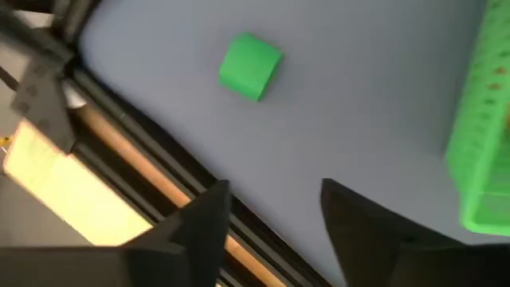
Ignore everything else; how wide is the stubby green block (cm)? Round it. Answer in JSON.
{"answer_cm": 3}
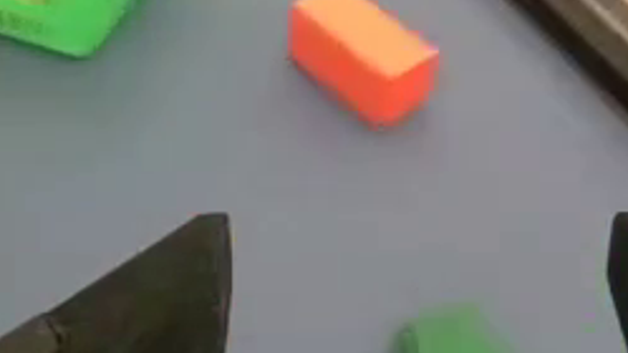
Ignore everything else; how wide is the salmon block (cm)? Round it. Answer in JSON.
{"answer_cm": 4}
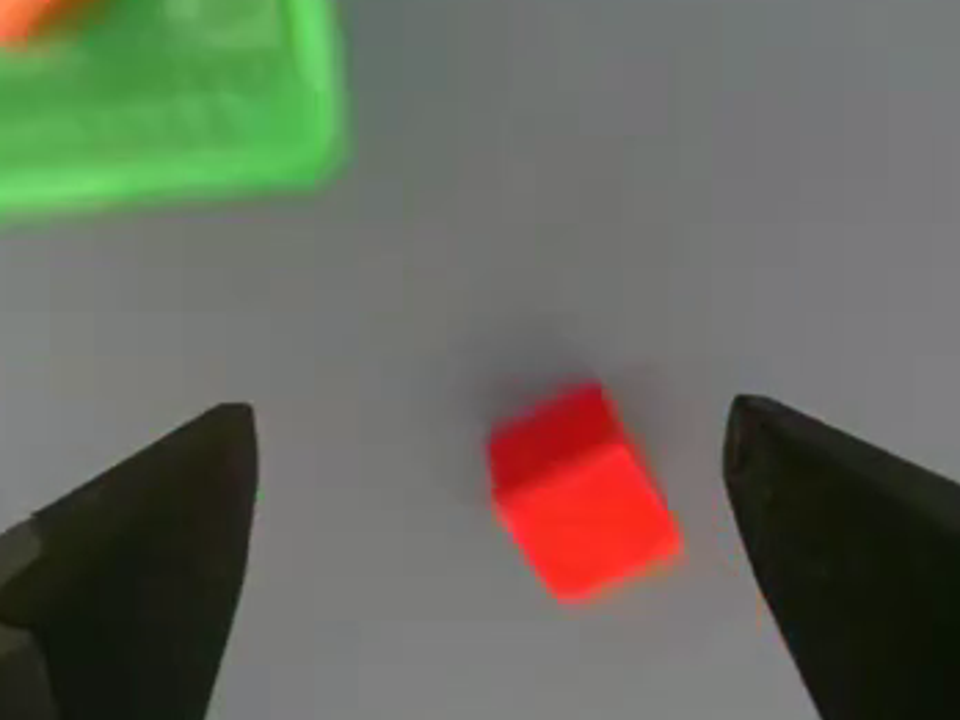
Ignore everything else; how wide is the small red block (cm)? Round it. Answer in JSON.
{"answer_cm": 3}
